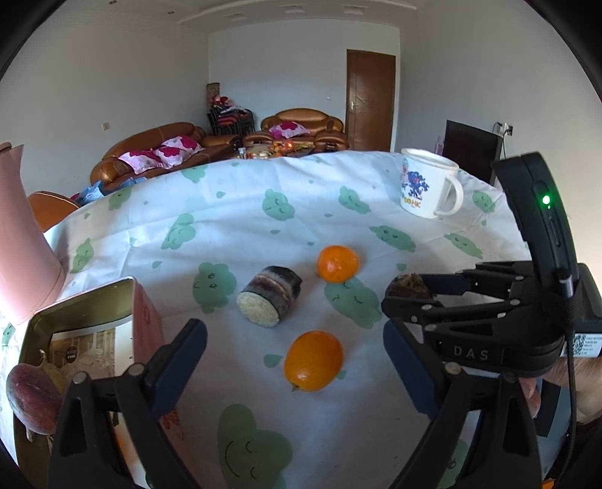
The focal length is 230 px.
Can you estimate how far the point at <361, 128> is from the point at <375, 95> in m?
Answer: 0.72 m
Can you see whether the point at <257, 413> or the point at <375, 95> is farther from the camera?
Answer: the point at <375, 95>
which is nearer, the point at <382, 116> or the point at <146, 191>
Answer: the point at <146, 191>
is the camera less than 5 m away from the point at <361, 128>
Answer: yes
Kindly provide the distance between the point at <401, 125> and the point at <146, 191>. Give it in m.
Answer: 4.16 m
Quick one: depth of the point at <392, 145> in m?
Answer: 3.64 m
